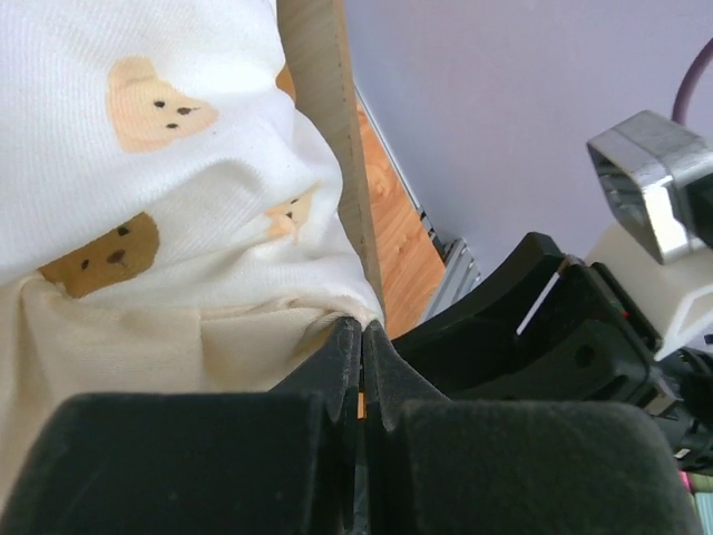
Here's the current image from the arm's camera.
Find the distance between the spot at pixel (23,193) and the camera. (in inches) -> Around 4.2 in.
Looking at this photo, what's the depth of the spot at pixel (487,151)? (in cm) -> I'd say 62.9 cm.
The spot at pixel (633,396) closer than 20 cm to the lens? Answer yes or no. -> Yes
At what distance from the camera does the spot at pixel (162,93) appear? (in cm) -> It's about 13.6 cm away.
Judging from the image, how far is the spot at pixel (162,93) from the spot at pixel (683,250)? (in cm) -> My estimate is 17.4 cm.
